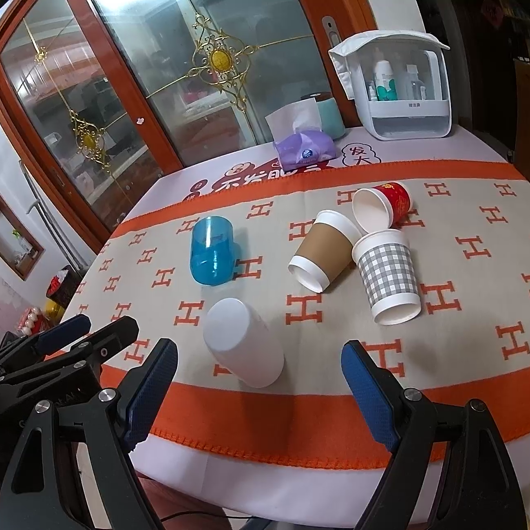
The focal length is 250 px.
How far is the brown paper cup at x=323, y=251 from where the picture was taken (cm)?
About 27.9 centimetres.
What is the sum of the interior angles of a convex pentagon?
The interior angles of a convex pentagon sum to 540 degrees.
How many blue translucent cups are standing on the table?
One
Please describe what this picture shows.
A robotic gripper is positioned over a table with an orange and beige patterned cloth, on which several cups, a purple tissue pack and a white storage box are placed in front of a glass-panelled wooden door.
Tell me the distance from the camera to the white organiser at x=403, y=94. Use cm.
About 41.8 centimetres.
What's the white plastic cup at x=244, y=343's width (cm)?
About 5.5 centimetres.
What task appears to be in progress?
The gripper appears to be about to pick up or arrange the cups on the table.
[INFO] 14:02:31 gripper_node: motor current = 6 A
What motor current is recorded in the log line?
6 A
